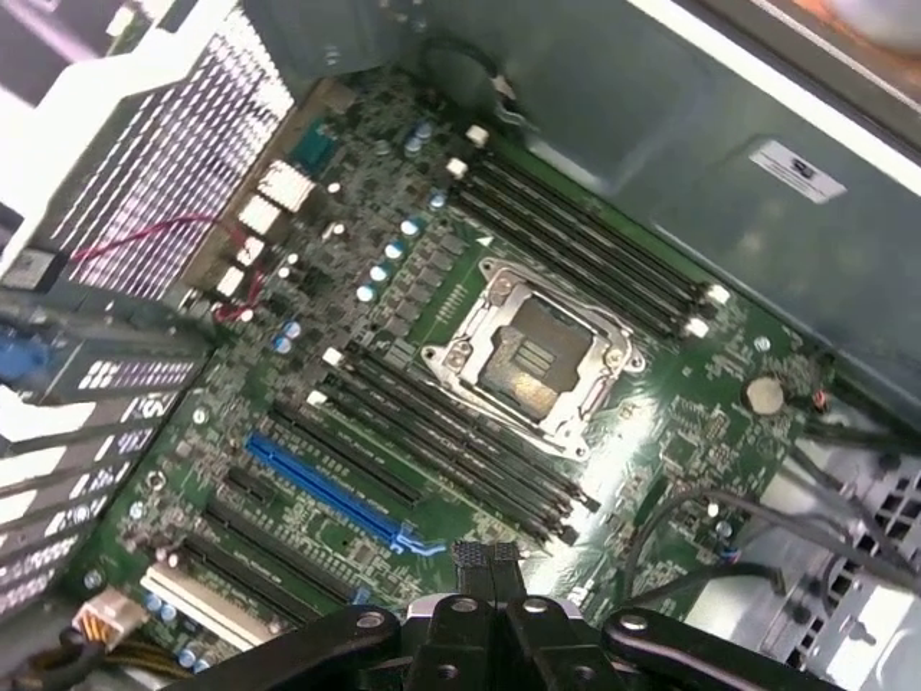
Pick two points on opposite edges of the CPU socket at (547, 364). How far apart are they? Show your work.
True span ≈ 8.4 cm
Endpoints: (466, 317), (604, 397)
Span in pixels = √((604 − 466)² + (397 − 317)²) = 160 px
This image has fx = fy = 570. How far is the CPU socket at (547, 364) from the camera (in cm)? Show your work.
Distance = focal length × true span ÷ span in pixels = 570 × 8.4 ÷ 160 = 29.9 cm
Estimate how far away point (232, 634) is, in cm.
27.9
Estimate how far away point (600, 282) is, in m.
0.302
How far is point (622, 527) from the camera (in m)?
0.298
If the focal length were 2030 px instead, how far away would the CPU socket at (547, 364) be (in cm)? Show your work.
Distance = focal length × true span ÷ span in pixels = 2030 × 8.4 ÷ 160 = 106.6 cm
